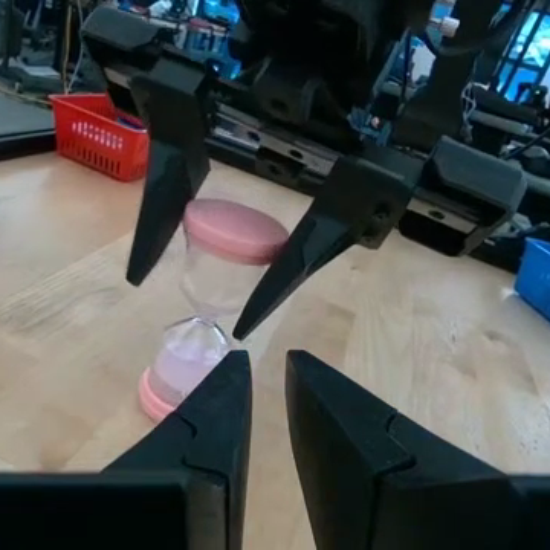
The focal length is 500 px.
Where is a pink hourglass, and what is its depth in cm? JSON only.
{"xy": [234, 236], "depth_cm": 18.8}
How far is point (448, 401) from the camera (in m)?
0.312
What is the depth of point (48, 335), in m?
0.263
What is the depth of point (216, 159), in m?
0.672
